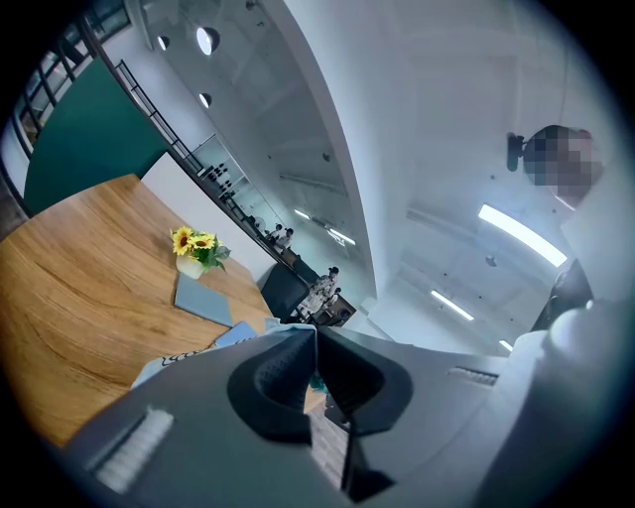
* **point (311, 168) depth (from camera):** 3.72 meters.
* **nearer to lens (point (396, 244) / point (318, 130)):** Point (318, 130).
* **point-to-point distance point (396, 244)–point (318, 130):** 2.94 meters.
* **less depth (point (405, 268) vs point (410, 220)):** Point (410, 220).
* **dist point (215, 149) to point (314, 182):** 3.77 meters.
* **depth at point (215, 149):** 4.00 meters.
